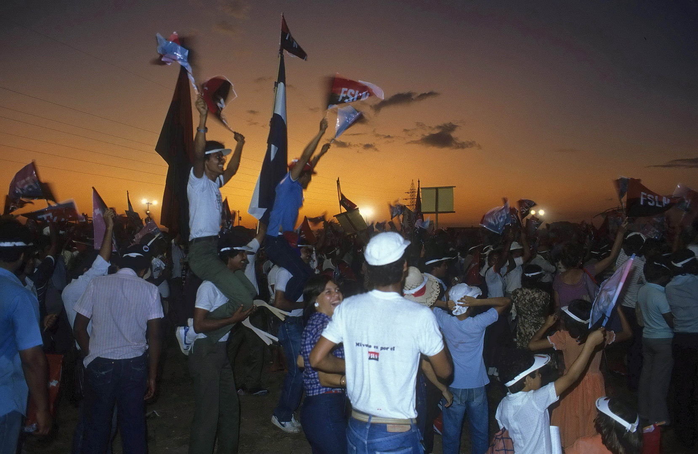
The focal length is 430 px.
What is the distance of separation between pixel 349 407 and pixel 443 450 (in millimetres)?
1825

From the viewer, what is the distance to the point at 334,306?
138 inches

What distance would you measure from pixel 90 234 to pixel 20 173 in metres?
1.94

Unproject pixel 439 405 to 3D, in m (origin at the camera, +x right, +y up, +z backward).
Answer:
(1.12, -2.21, -5.32)

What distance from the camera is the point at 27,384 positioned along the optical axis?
287cm

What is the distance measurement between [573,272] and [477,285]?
6.27ft

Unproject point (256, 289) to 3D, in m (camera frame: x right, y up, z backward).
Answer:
(-1.10, -0.73, -5.08)

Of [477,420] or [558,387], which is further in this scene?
[477,420]

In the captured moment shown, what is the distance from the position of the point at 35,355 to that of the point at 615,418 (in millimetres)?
3963

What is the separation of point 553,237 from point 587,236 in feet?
4.28

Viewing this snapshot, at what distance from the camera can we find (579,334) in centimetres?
390

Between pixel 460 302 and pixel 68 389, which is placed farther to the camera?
pixel 68 389

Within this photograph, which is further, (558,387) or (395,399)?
(558,387)

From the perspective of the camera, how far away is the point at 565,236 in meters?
14.7

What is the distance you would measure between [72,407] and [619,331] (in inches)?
350

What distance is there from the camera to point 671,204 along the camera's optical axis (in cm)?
771

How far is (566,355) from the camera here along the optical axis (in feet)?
13.7

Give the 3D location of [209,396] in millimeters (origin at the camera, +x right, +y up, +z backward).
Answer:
(-1388, -1685, -4266)

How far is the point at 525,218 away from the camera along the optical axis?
1143 cm

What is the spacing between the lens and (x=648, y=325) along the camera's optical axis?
17.5 ft

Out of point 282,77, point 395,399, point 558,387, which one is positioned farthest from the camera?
point 282,77

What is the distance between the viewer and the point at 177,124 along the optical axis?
16.5 feet

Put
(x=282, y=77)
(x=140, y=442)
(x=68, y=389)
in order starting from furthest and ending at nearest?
1. (x=68, y=389)
2. (x=282, y=77)
3. (x=140, y=442)
